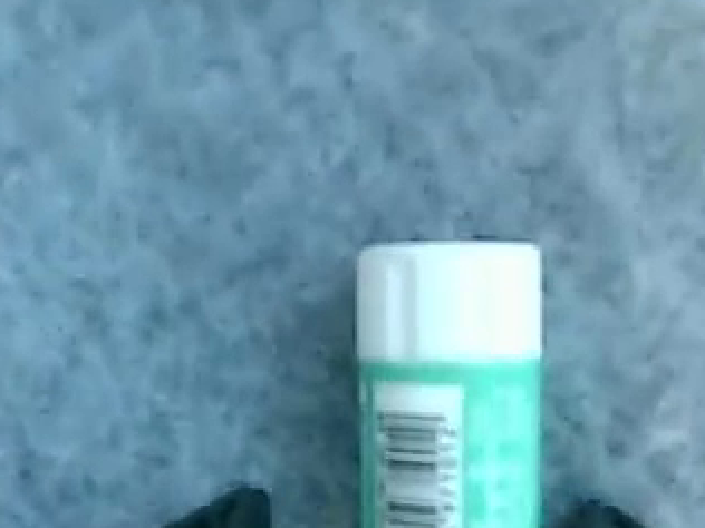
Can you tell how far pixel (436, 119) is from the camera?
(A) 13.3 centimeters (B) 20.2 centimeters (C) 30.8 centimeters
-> A
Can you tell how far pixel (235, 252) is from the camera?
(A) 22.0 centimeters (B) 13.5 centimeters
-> B
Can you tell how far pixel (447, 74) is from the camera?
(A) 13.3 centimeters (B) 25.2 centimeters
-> A
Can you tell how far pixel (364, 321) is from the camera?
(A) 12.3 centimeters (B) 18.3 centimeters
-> A
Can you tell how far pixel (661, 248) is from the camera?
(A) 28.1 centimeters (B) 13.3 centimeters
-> B
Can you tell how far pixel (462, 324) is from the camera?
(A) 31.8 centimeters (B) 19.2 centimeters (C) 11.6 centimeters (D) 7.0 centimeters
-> C
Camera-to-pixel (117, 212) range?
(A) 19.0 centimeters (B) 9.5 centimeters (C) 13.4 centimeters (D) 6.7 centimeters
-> C
